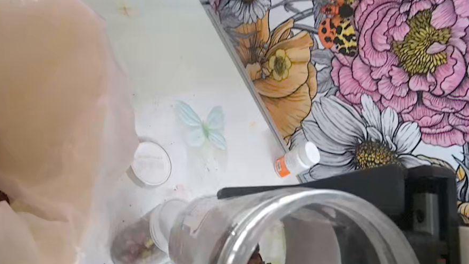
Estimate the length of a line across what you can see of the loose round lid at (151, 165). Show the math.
Actual size: about 6.7 cm
Opposite edges: (144, 187), (159, 144)
Size in the image = sqrt((159 - 144)^2 + (187 - 144)^2) = 46 px
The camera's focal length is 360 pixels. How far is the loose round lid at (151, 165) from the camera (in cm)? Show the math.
Distance from the camera = focal length * actual size / size in the image = 360 * 6.7 / 46 = 52.4 cm
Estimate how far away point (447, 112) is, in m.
0.632
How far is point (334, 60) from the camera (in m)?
0.731
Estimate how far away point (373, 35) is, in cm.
67.4
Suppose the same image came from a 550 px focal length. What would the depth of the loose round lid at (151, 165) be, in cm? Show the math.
Distance from the camera = focal length * actual size / size in the image = 550 * 6.7 / 46 = 80.1 cm
